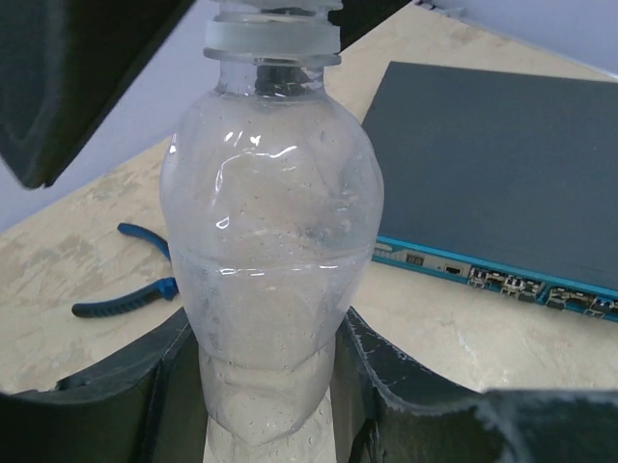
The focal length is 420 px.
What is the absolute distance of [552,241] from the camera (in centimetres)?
37.4

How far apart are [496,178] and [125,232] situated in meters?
0.413

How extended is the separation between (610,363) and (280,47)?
1.291 feet

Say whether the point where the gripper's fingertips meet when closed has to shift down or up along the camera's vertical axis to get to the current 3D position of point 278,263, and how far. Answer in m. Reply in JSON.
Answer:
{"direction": "up", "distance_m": 0.018}

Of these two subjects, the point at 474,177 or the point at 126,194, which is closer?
the point at 474,177

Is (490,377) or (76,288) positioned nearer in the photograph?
(490,377)

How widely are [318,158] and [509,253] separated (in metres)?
0.334

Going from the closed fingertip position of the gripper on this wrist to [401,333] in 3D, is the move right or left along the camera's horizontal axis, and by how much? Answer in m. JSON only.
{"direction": "right", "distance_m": 0.096}

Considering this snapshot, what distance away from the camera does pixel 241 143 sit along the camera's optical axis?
0.286 ft

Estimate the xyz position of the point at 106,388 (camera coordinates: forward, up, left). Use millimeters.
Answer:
(68, -26, 34)

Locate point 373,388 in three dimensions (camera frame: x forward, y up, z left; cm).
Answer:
(7.0, -2.6, -1.1)

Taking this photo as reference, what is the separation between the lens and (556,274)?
35.5 centimetres

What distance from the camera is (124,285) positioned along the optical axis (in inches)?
17.59

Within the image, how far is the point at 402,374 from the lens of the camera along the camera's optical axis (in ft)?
0.259

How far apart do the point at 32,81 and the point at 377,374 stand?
0.249 feet

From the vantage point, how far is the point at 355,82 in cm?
62.4

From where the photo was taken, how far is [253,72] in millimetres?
89

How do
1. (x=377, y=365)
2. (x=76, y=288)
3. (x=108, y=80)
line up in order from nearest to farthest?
(x=108, y=80) < (x=377, y=365) < (x=76, y=288)

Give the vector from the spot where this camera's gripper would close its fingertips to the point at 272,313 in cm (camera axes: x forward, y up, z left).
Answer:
(-5.6, 0.7, -0.4)

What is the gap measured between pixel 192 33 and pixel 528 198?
0.454 m

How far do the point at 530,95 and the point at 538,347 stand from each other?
293 millimetres

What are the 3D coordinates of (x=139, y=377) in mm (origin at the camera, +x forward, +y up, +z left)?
(75, -27, 31)

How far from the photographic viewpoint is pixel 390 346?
0.097m

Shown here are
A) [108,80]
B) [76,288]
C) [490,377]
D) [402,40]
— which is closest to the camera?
[108,80]

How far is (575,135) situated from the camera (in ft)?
1.460

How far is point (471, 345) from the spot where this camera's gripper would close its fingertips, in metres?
0.280

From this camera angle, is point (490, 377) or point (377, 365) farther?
point (490, 377)
